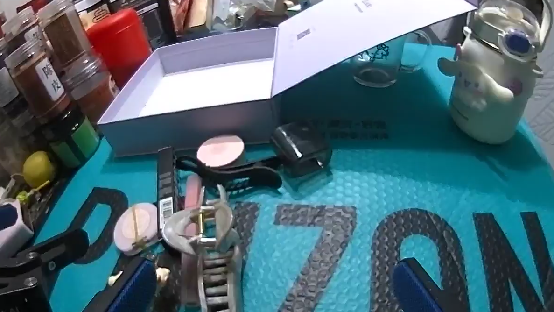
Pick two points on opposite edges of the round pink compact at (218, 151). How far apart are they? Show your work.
True size ≈ 5.0 cm
Opposite edges: (197, 156), (244, 146)
Apparent size = √((244 - 197)² + (156 - 146)²) = 48 px
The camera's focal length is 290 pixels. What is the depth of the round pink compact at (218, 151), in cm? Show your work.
Distance from the camera = focal length × true size / apparent size = 290 × 5.0 / 48 = 30.2 cm
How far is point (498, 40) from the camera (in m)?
0.184
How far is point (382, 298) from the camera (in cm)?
18.6
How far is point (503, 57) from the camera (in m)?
0.191
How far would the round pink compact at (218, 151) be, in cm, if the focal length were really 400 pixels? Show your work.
Distance from the camera = focal length × true size / apparent size = 400 × 5.0 / 48 = 41.7 cm
